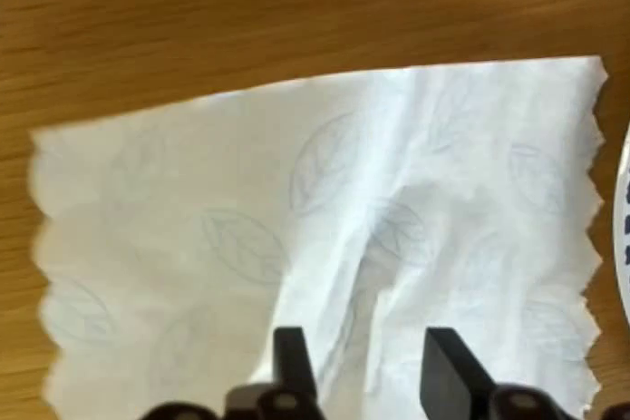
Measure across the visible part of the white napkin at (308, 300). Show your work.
Physical size: about 23.9 cm
Opposite edges: (39, 317), (586, 283)
Size in the image = sqrt((586 - 39)^2 + (317 - 283)^2) = 548 px
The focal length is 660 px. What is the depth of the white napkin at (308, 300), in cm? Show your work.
Depth = focal length * physical size / size in the image = 660 * 23.9 / 548 = 28.8 cm
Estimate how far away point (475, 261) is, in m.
0.29
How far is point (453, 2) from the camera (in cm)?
26.8
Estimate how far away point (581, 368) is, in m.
0.30
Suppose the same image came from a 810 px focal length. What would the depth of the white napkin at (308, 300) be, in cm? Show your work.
Depth = focal length * physical size / size in the image = 810 * 23.9 / 548 = 35.3 cm
